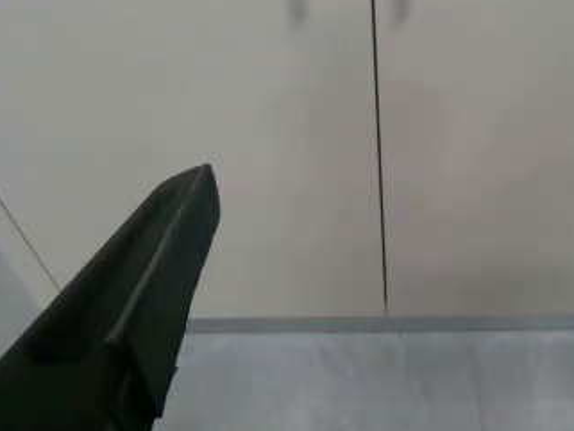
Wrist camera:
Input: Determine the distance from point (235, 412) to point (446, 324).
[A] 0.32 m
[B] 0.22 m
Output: [A] 0.32 m
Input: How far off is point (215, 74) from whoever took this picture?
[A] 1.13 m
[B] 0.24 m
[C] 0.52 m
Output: [C] 0.52 m
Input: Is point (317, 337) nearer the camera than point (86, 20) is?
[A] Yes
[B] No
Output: [B] No
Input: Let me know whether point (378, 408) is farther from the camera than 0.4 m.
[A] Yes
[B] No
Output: [A] Yes
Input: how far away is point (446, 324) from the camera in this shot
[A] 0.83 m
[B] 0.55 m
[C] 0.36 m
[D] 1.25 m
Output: [A] 0.83 m
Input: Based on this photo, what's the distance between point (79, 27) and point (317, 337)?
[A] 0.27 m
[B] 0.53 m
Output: [B] 0.53 m
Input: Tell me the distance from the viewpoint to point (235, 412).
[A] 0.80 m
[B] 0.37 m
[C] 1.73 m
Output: [A] 0.80 m
